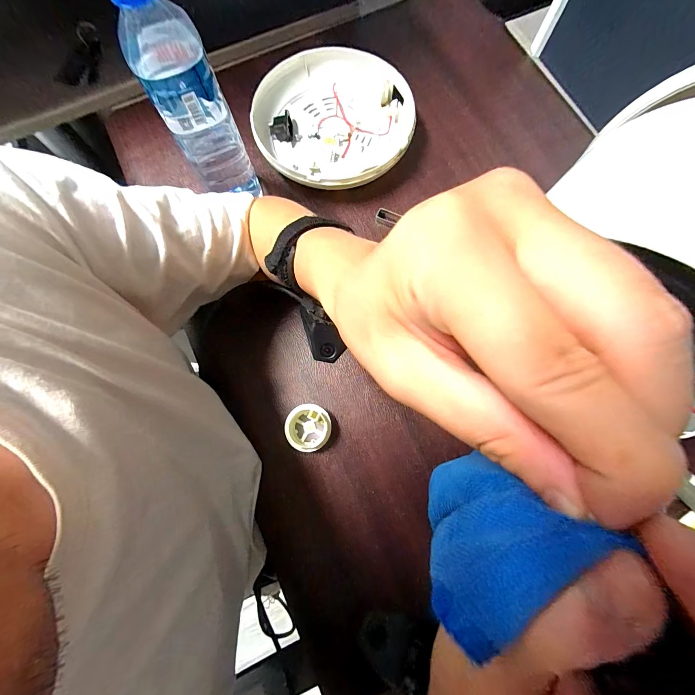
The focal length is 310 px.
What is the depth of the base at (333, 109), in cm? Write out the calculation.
Opposite edges: (250, 118), (417, 118)
True span ≈ 21.8 cm
Apparent span = 417 - 250 = 167 px
Depth = focal length × true span / apparent span = 310 × 21.8 / 167 = 40.5 cm
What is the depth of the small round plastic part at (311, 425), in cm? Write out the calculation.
Opposite edges: (308, 403), (308, 453)
True span ≈ 5.3 cm
Apparent span = 453 - 403 = 50 px
Depth = focal length × true span / apparent span = 310 × 5.3 / 50 = 32.9 cm
